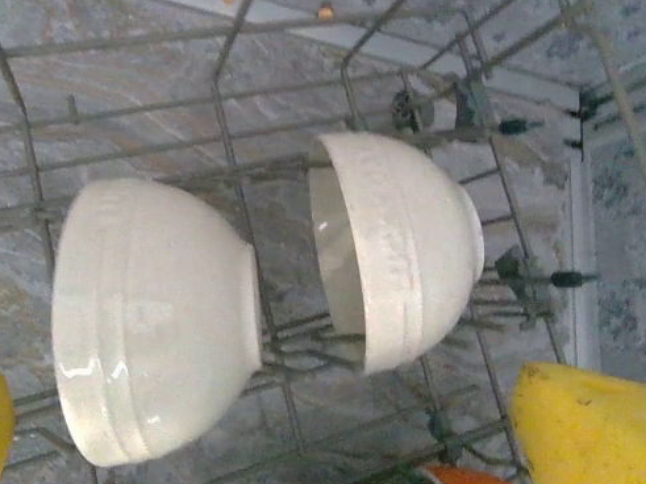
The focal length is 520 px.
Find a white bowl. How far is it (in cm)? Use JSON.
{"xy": [157, 332], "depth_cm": 16.6}
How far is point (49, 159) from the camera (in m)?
0.32
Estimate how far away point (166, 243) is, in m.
0.18
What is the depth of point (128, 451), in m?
0.17
